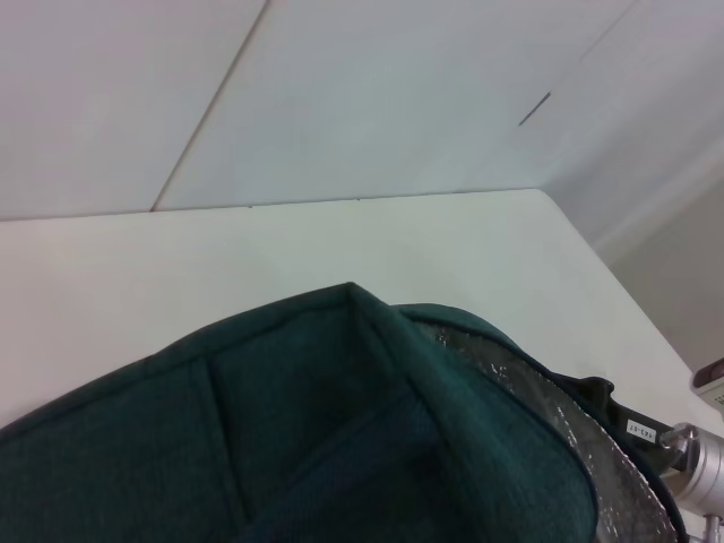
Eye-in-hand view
Operator: Can you tell how far the point at x=66, y=65 is from the camera (cm)? Roughly is fine. Just the number.
Robot: 34
Operator: What's the straight distance from the point at x=721, y=44 over to the point at x=66, y=65 (cm)? Roughly is fine. Just the number.
Robot: 73
Operator: Figure out the depth difference between the point at x=348, y=40 and the closer point at x=199, y=49
Answer in cm. Roughly is fine. Just the number.
Robot: 6
Operator: Give me the depth of the point at x=397, y=86. Answer in cm. Roughly is fine. Just the number.
Robot: 52
Operator: How far off is the point at x=264, y=259 from whoever took this picture (cm)? Roughly is fine. Just the number.
Robot: 53
Operator: Which one is deeper in the image, the point at x=344, y=147 or the point at x=721, y=44?
Robot: point at x=721, y=44
Operator: How far is the point at x=199, y=49 away from the point at x=348, y=40 (cm)? Roughly is fine. Just the number.
Robot: 10
